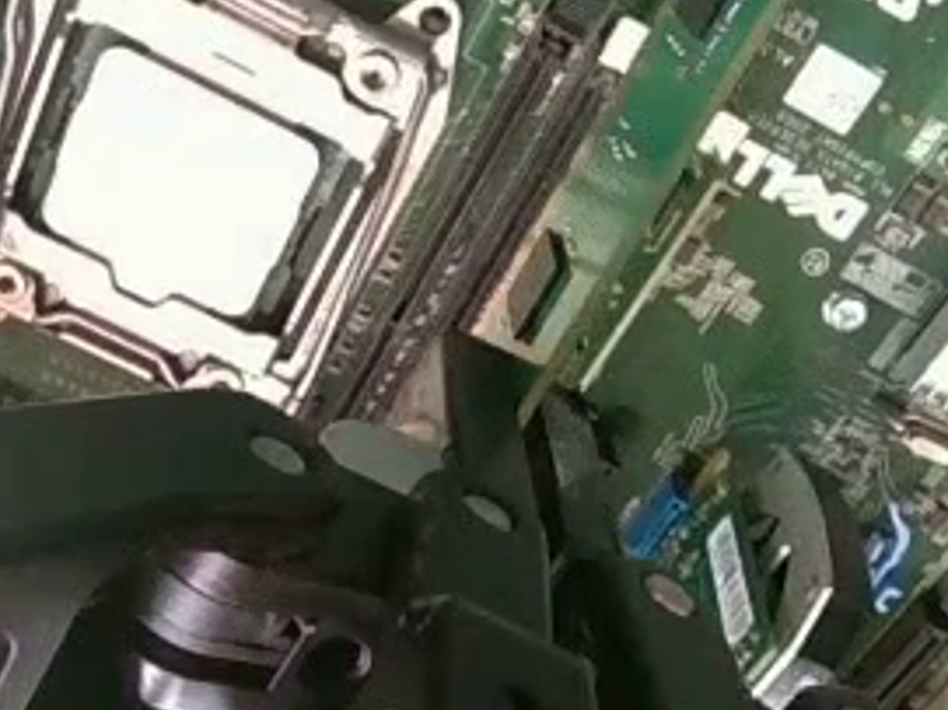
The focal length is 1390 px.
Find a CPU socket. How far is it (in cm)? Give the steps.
Pixel: (204, 152)
Endpoints: (5, 55), (391, 237)
Apparent span = √((391 − 5)² + (237 − 55)²) = 427 px
Physical span ≈ 7.7 cm
Depth = focal length × physical span / apparent span = 1390 × 7.7 / 427 = 25.1 cm
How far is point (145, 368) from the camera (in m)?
0.28
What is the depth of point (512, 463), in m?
0.14
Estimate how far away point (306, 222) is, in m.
0.26
